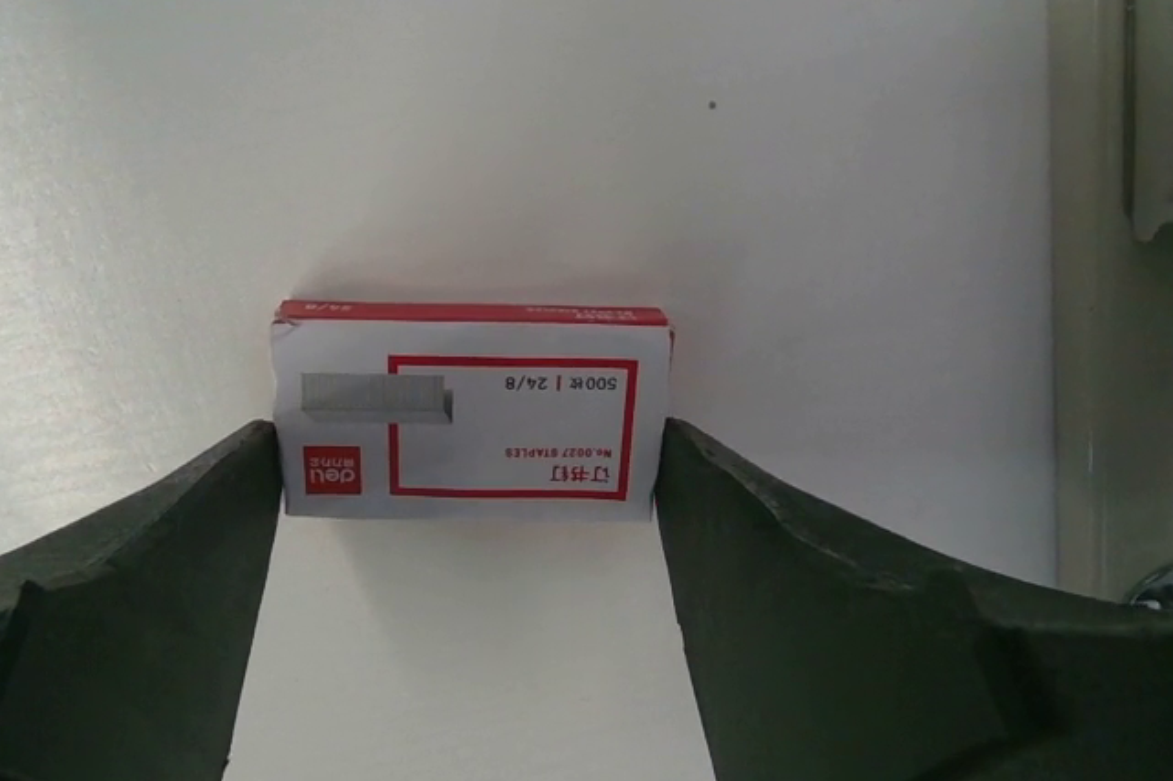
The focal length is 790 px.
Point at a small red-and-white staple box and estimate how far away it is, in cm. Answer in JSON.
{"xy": [465, 408], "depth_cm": 13.5}
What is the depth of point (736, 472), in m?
0.11
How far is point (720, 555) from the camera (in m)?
0.11
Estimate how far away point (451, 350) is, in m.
0.13
